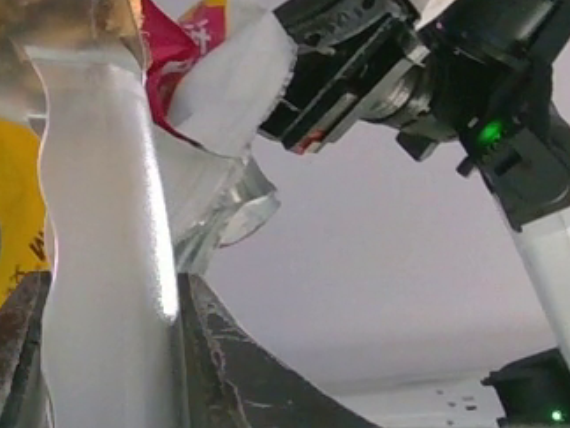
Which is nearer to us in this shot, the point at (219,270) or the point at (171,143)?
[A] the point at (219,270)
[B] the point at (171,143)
[B]
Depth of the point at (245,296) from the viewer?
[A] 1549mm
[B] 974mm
[B]
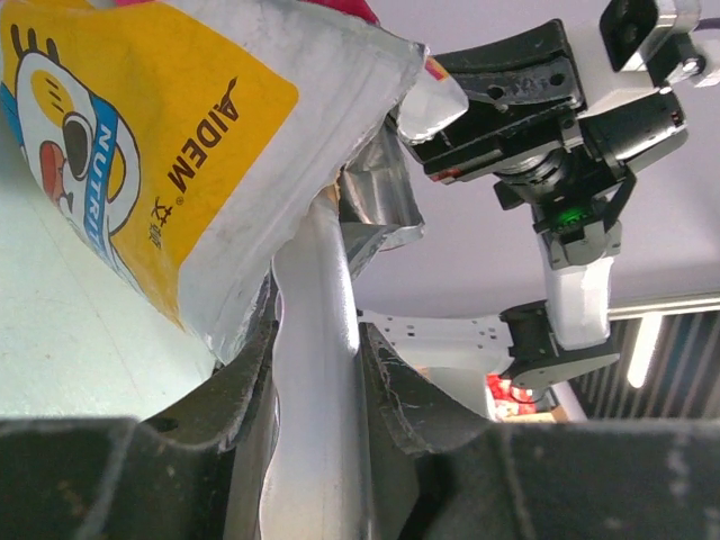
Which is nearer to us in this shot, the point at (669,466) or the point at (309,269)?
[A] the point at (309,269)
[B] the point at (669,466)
[B]
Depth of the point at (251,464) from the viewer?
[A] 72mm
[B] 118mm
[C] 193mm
[A]
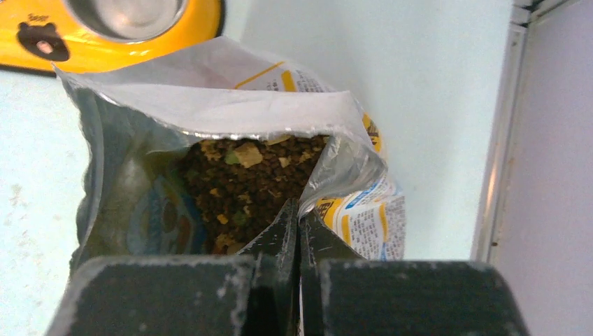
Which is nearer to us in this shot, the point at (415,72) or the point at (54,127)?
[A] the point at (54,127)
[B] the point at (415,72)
[A]
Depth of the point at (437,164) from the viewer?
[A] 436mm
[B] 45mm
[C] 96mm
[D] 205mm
[A]
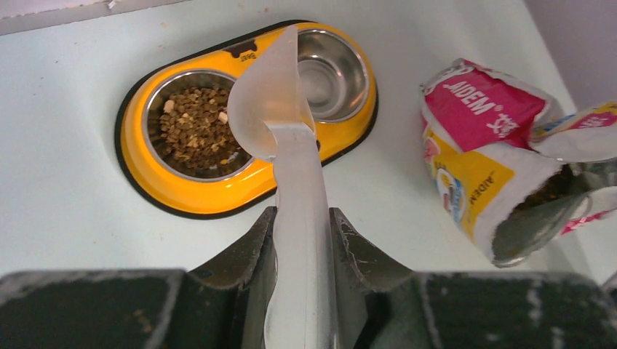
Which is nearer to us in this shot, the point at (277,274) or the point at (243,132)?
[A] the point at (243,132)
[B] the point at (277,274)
[B]
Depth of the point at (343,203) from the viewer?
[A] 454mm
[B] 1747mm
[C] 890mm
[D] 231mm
[A]
